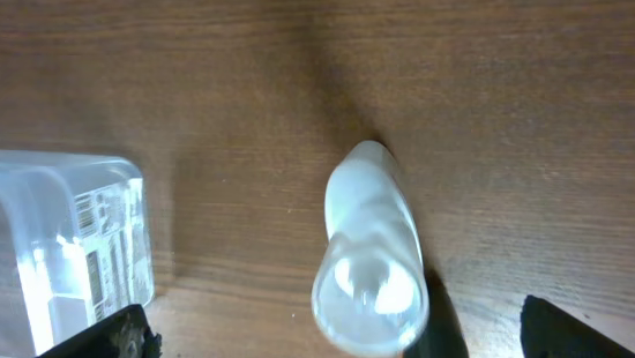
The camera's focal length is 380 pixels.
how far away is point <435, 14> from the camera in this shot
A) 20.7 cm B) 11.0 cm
A) 20.7 cm
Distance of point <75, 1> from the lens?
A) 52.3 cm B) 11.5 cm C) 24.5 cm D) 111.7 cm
C) 24.5 cm
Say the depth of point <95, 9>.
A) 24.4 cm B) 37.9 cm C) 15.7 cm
A) 24.4 cm
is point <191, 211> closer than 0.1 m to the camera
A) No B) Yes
A) No
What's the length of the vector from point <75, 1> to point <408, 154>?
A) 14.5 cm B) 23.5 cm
B) 23.5 cm
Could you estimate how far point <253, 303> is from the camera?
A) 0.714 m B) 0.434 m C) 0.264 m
C) 0.264 m
